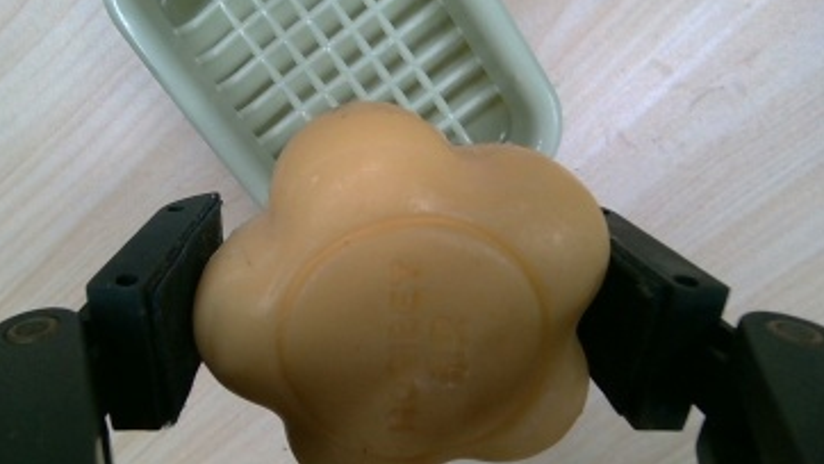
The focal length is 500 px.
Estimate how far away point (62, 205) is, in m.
0.179
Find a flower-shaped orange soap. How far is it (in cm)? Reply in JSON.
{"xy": [394, 294], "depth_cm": 7.0}
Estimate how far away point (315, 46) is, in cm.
15.2
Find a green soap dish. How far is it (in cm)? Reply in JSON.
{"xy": [272, 37], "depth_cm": 15.2}
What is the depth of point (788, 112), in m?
0.164
